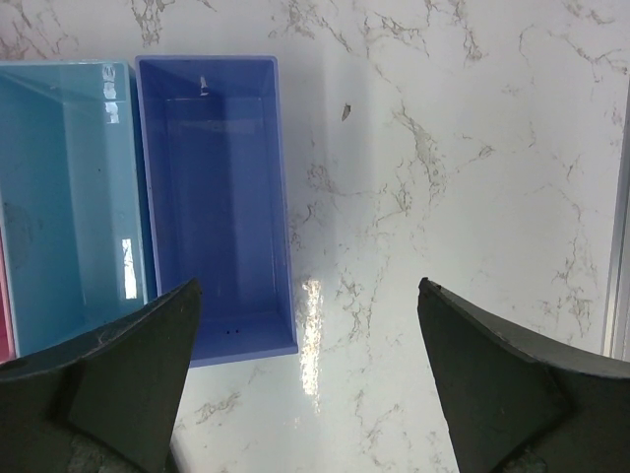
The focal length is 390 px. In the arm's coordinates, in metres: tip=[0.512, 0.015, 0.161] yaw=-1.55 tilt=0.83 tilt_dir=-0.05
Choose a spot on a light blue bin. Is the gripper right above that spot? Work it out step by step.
Light blue bin: pixel (73, 221)
Spot straight below the gripper: (295, 258)
Offset right in the image ≈ -0.157 m
Offset up in the image ≈ 0.028 m
Image right, in the arm's axes = (cos(yaw), sin(yaw)) = (cos(-1.55), sin(-1.55)) = (0.021, -1.000)
Image up, in the arm's axes = (-sin(yaw), cos(yaw)) = (1.000, 0.021)
Move = offset right × image right + offset up × image up = -0.157 × (0.021, -1.000) + 0.028 × (1.000, 0.021) = (0.025, 0.158) m
New position = tip + move = (0.512, 0.015) + (0.025, 0.158) = (0.537, 0.173) m
Distance to move = √(0.025² + 0.158²) = 0.160 m
Lined up (within 0.02 m)? 0.160 ≥ 0.02, so no
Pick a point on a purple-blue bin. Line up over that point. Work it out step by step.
Purple-blue bin: pixel (209, 107)
Spot straight below the gripper: (295, 258)
Offset right in the image ≈ -0.061 m
Offset up in the image ≈ 0.108 m
Image right, in the arm's axes = (cos(yaw), sin(yaw)) = (cos(-1.55), sin(-1.55)) = (0.021, -1.000)
Image up, in the arm's axes = (-sin(yaw), cos(yaw)) = (1.000, 0.021)
Move = offset right × image right + offset up × image up = -0.061 × (0.021, -1.000) + 0.108 × (1.000, 0.021) = (0.107, 0.063) m
New position = tip + move = (0.512, 0.015) + (0.107, 0.063) = (0.619, 0.078) m
Distance to move = √(0.107² + 0.063²) = 0.124 m
Lined up to begin with (within 0.02 m)? 0.124 ≥ 0.02, so no
